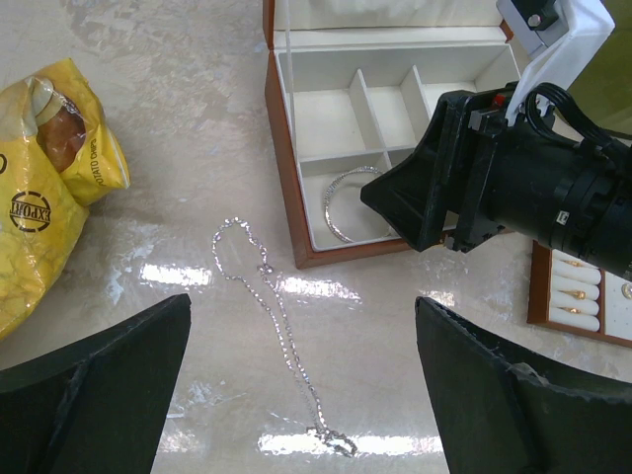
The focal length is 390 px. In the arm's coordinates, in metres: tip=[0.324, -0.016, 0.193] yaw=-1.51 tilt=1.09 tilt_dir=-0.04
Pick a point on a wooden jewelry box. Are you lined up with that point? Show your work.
Wooden jewelry box: pixel (356, 81)
Spot straight below the gripper: (270, 321)
Error right in the picture: about 0.070 m
Error up in the picture: about 0.214 m
Picture right, in the arm's axes = (cos(yaw), sin(yaw)) = (cos(-1.51), sin(-1.51)) = (0.061, -0.998)
Picture up, in the arm's axes = (-sin(yaw), cos(yaw)) = (0.998, 0.061)
Move = error right * picture right + error up * picture up = 0.070 * (0.061, -0.998) + 0.214 * (0.998, 0.061) = (0.218, -0.057) m
New position = tip + move = (0.324, -0.016) + (0.218, -0.057) = (0.542, -0.073) m
Length of the move = sqrt(0.218^2 + (-0.057)^2) = 0.225 m
Lined up (within 0.02 m)? 0.225 >= 0.02, so no
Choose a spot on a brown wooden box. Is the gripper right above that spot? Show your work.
Brown wooden box: pixel (538, 283)
Spot straight below the gripper: (270, 321)
Error right in the picture: about 0.255 m
Error up in the picture: about 0.036 m
Picture right, in the arm's axes = (cos(yaw), sin(yaw)) = (cos(-1.51), sin(-1.51)) = (0.061, -0.998)
Picture up, in the arm's axes = (-sin(yaw), cos(yaw)) = (0.998, 0.061)
Move = error right * picture right + error up * picture up = 0.255 * (0.061, -0.998) + 0.036 * (0.998, 0.061) = (0.051, -0.252) m
New position = tip + move = (0.324, -0.016) + (0.051, -0.252) = (0.375, -0.268) m
Length of the move = sqrt(0.051^2 + (-0.252)^2) = 0.257 m
Lined up (within 0.02 m)? 0.257 >= 0.02, so no
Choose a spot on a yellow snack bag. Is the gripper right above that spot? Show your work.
Yellow snack bag: pixel (62, 158)
Spot straight below the gripper: (270, 321)
Error right in the picture: about -0.143 m
Error up in the picture: about 0.100 m
Picture right, in the arm's axes = (cos(yaw), sin(yaw)) = (cos(-1.51), sin(-1.51)) = (0.061, -0.998)
Picture up, in the arm's axes = (-sin(yaw), cos(yaw)) = (0.998, 0.061)
Move = error right * picture right + error up * picture up = -0.143 * (0.061, -0.998) + 0.100 * (0.998, 0.061) = (0.091, 0.149) m
New position = tip + move = (0.324, -0.016) + (0.091, 0.149) = (0.415, 0.133) m
Length of the move = sqrt(0.091^2 + 0.149^2) = 0.175 m
Lined up (within 0.02 m)? 0.175 >= 0.02, so no
